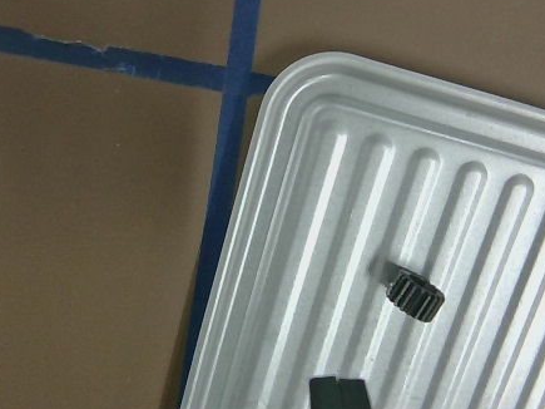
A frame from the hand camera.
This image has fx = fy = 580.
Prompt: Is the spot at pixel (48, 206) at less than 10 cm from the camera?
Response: no

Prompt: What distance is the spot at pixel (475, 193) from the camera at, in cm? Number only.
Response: 23

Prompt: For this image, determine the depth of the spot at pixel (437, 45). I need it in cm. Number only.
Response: 22

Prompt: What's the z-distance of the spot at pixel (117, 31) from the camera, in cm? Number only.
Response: 23

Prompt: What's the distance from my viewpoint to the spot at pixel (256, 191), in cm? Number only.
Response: 23

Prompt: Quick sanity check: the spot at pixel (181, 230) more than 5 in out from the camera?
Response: yes

